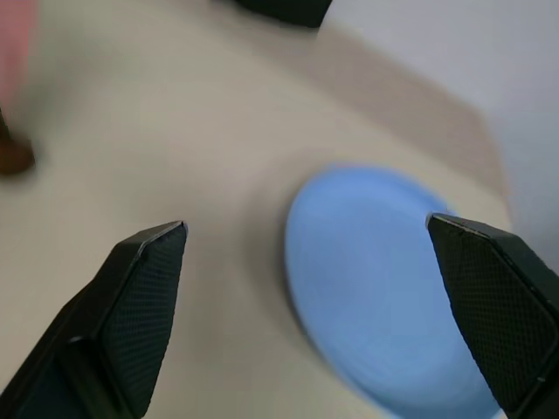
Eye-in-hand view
Which sits further from the lens, pixel (367, 163) or pixel (298, 213)? pixel (367, 163)
Now determine: pixel (355, 305) or pixel (524, 358), which is farther from the camera? pixel (355, 305)
Which is nearest the camera out of pixel (474, 286) and pixel (294, 180)? pixel (474, 286)
In this image, is pixel (333, 253) over 100 millimeters away from the camera? yes
